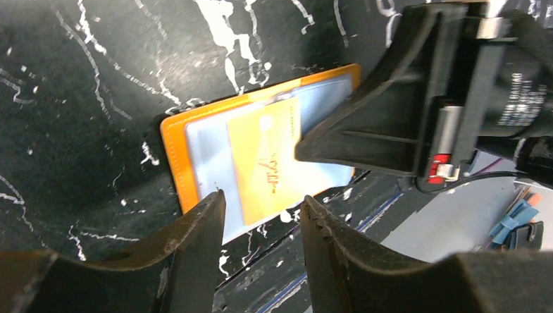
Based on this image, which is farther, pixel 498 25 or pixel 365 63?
pixel 365 63

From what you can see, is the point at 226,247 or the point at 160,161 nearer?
the point at 160,161

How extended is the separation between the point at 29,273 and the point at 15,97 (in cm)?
13.4

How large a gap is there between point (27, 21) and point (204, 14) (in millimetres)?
78

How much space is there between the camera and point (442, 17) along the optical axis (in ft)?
0.527

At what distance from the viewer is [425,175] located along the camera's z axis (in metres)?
0.188

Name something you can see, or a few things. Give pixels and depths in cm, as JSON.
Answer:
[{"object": "tan card", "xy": [264, 166], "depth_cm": 21.4}]

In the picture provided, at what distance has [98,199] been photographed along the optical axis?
163 millimetres

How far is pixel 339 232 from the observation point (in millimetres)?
93

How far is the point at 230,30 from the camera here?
173 millimetres

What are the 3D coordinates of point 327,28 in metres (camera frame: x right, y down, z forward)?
(0.036, -0.089, 0.213)

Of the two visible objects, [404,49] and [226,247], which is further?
[226,247]

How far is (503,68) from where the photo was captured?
0.169 metres

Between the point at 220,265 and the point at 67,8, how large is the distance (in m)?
0.191

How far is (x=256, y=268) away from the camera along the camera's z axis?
0.874ft

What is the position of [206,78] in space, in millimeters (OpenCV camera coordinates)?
(-41, -45, 175)

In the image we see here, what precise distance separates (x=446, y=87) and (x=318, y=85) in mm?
80

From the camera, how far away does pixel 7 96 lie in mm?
125
